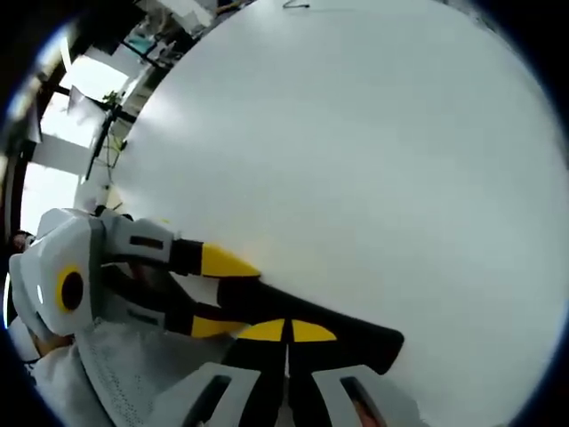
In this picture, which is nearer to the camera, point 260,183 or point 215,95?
point 260,183

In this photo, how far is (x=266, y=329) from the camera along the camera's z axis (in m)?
0.09

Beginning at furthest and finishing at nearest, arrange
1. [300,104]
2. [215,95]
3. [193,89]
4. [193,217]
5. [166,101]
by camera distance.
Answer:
[166,101]
[193,89]
[215,95]
[193,217]
[300,104]

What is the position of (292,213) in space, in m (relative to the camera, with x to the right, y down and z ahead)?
(0.006, -0.013, 0.152)

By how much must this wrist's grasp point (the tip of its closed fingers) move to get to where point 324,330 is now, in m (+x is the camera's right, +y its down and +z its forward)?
(0.010, 0.000, -0.037)

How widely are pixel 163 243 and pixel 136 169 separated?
0.34 metres

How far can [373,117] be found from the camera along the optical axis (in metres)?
0.13

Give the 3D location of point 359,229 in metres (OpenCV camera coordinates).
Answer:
(0.054, 0.000, 0.130)

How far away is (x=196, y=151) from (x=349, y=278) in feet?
0.76

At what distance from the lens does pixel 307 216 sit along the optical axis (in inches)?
5.78

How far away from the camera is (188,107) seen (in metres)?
0.25

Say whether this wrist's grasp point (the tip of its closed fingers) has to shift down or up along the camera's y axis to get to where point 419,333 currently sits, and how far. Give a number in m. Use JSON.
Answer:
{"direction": "down", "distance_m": 0.023}

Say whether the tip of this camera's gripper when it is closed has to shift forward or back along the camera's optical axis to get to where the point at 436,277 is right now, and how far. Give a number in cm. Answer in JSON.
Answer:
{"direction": "back", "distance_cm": 2.6}

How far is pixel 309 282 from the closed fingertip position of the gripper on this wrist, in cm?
2.0

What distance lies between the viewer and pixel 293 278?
0.14 meters

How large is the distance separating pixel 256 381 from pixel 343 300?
9.4 cm

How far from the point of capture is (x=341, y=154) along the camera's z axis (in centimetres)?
14.2

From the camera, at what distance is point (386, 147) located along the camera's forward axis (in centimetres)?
12.7

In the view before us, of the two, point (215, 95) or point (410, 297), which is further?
point (215, 95)

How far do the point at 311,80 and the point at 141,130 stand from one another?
0.47m

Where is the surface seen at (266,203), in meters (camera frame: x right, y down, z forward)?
(-0.016, -0.023, 0.162)

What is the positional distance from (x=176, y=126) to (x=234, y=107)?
0.454 feet

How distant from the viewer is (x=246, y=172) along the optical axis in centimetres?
17.5

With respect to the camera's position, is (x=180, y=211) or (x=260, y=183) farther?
(x=180, y=211)

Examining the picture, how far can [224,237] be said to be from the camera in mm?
174

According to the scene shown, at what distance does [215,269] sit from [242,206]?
0.222ft

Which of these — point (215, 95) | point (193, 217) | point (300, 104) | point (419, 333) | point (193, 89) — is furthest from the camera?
point (193, 89)
